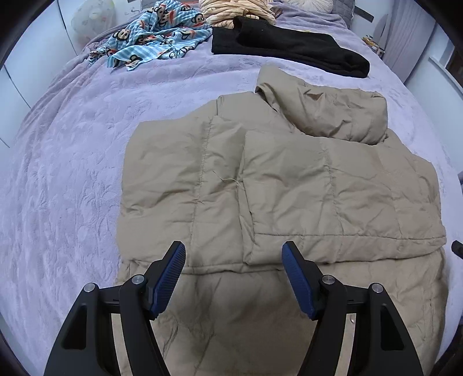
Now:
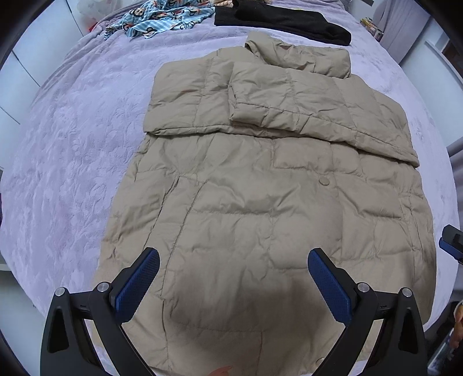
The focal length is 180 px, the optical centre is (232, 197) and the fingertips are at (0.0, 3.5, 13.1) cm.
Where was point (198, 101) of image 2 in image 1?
[191, 215]
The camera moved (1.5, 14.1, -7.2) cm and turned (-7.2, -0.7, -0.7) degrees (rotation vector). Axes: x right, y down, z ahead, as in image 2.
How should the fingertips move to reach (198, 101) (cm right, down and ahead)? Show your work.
In image 1: (191, 215)
Lens distortion: too large to triangulate
Depth by eye ≈ 24.1 cm
Right of the camera ≈ -5.2 cm
Down from the camera ≈ -14.6 cm
From the fingertips = (right, down, depth) − fingertips = (-5.2, -14.6, 24.1) − (0.0, 3.5, 13.1) = (-5.2, -18.1, 11.0) cm
Between the fingers? no
